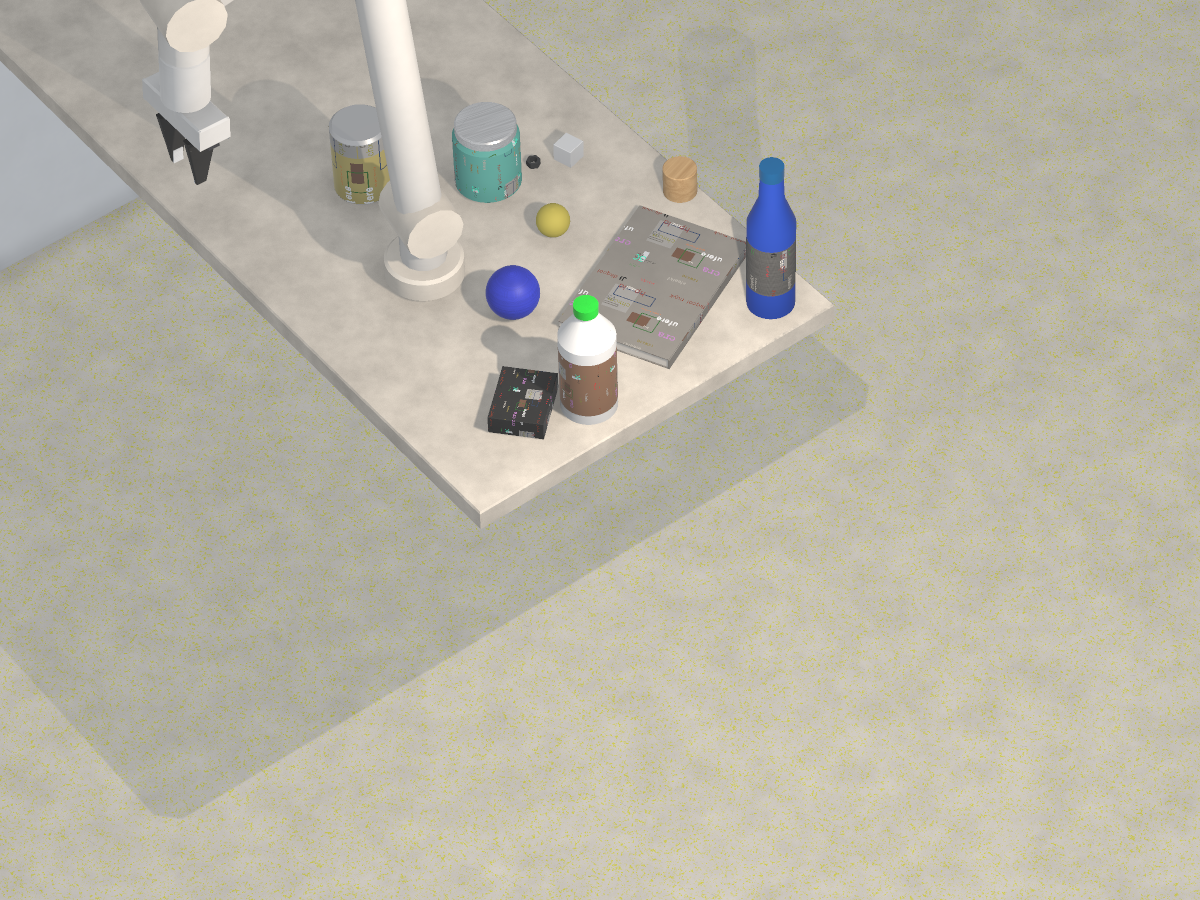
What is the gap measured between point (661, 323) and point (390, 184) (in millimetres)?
370

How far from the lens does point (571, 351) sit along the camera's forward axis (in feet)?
17.518

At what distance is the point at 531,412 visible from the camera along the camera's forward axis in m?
5.403

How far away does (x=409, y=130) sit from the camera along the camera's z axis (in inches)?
211.49

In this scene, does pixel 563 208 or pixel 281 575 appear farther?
pixel 281 575

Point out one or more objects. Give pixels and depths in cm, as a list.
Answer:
- book [660,283]: 555.8 cm
- bottle [771,246]: 544.2 cm

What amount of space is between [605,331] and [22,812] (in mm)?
1122

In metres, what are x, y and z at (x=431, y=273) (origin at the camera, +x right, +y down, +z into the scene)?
(-0.206, -0.216, 5.552)

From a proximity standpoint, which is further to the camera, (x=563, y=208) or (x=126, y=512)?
(x=126, y=512)

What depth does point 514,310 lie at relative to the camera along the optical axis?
18.060 ft

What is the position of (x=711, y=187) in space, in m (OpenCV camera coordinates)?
(0.163, -0.384, 6.651)

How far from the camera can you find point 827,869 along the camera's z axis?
5809mm

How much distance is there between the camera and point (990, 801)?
19.282 feet

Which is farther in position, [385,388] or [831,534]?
[831,534]

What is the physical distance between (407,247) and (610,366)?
0.314m

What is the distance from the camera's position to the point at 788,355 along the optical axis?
21.061ft

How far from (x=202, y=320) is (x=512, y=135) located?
1.006 metres

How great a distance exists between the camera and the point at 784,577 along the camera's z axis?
20.150 ft
